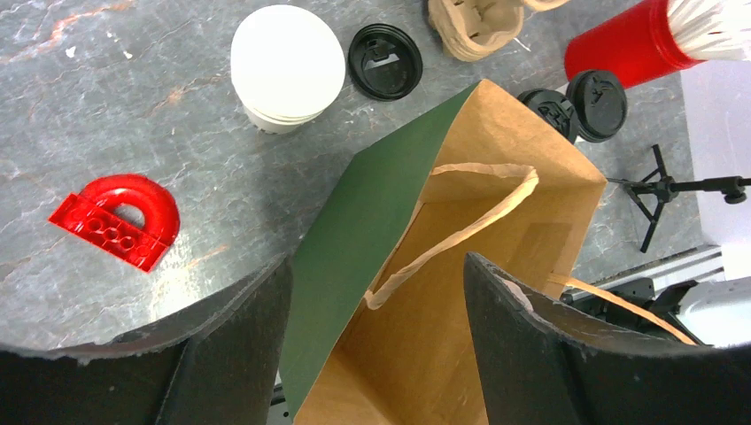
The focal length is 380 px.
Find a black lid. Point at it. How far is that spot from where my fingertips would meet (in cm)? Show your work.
Where the fingertips would meet: at (376, 261), depth: about 14.9 cm
Black lid: at (384, 57), depth: about 46.6 cm
Forward = object depth - fingertip depth = 46.6 - 14.9 = 31.7 cm
Right of the fingertips: about 0.6 cm
Down from the fingertips: about -20.9 cm
Straight-line distance = sqrt(forward^2 + right^2 + down^2) = sqrt(31.7^2 + 0.6^2 + (-20.9)^2) = 38.0 cm
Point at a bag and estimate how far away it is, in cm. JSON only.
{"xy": [473, 181], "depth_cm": 34.7}
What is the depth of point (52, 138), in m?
0.363
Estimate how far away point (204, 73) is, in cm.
41.2
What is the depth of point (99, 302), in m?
0.374
